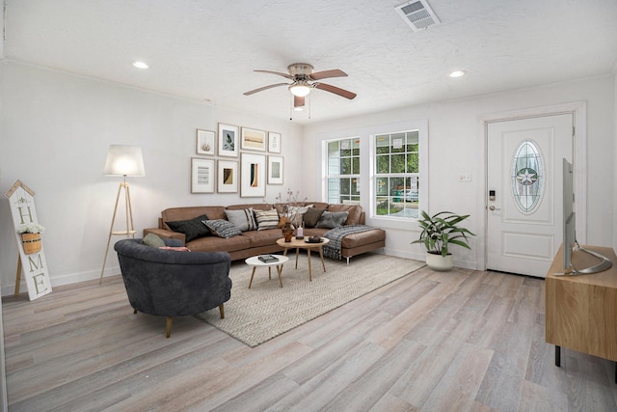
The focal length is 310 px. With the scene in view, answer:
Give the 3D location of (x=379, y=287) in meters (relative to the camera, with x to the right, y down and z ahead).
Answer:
(0.85, 0.97, 3.69)

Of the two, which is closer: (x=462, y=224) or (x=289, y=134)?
(x=462, y=224)

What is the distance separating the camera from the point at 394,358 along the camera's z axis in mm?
2162

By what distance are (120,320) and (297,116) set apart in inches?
174

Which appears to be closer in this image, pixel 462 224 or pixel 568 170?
pixel 568 170

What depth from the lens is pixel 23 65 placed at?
11.2ft

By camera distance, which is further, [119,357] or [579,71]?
[579,71]

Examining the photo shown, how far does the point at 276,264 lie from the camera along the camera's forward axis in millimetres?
3385

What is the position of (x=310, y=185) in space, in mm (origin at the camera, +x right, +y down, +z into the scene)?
(52, -436, 6609)

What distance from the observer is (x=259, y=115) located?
5.78 m

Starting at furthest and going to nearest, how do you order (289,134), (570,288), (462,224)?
(289,134) > (462,224) > (570,288)

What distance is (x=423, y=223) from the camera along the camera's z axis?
467 centimetres

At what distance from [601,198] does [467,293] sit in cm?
196

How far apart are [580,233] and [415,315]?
2554mm

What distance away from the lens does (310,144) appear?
6.60m

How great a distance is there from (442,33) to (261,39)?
159 centimetres

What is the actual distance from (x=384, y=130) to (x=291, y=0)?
356 centimetres

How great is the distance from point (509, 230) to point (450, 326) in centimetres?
235

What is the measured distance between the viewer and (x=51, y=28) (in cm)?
266

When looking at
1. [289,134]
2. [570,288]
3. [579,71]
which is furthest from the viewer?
[289,134]

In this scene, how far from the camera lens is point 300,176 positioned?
6715 mm

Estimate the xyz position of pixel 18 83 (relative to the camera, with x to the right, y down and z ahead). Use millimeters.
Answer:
(-3193, -1350, 3385)

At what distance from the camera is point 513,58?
3.16 m
